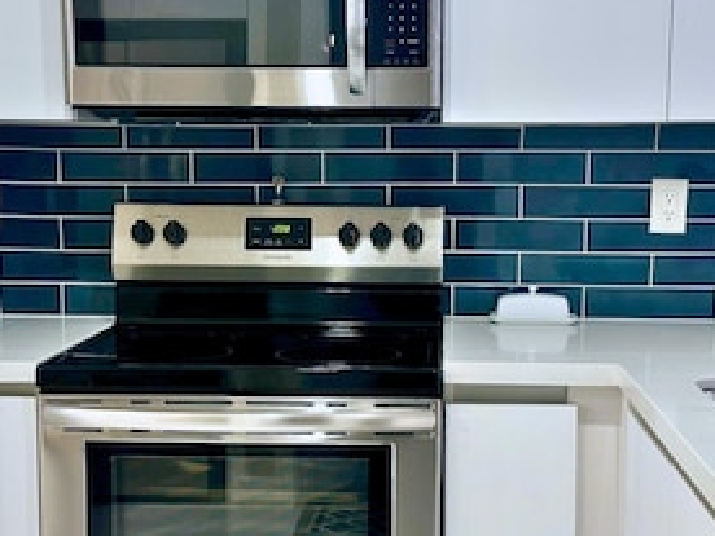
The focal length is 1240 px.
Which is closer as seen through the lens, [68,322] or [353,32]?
[353,32]

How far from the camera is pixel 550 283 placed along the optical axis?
8.89 feet

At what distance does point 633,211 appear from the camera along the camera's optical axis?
2.69 meters

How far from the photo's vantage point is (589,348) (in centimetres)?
234

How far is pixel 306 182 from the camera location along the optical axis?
2718 millimetres

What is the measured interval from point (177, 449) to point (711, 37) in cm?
125

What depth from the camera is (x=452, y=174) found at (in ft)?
8.85

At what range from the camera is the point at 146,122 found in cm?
264

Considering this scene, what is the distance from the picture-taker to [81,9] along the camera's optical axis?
2.35 metres

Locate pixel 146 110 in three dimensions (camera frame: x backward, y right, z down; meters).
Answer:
(-2.41, -0.40, -0.30)

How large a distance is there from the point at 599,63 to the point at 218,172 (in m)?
0.86

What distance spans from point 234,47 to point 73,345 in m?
0.65

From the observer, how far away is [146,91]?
2.35 metres

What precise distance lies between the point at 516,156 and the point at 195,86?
74 cm

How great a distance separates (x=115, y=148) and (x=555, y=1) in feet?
3.31

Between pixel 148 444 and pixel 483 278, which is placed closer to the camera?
pixel 148 444

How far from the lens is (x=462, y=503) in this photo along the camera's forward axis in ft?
7.25

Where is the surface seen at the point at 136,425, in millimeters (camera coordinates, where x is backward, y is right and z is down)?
(-2176, -388, 278)

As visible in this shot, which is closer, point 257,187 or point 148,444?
point 148,444

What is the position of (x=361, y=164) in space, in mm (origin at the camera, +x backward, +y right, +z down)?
(-2703, 9, -223)

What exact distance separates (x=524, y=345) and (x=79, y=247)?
1049mm
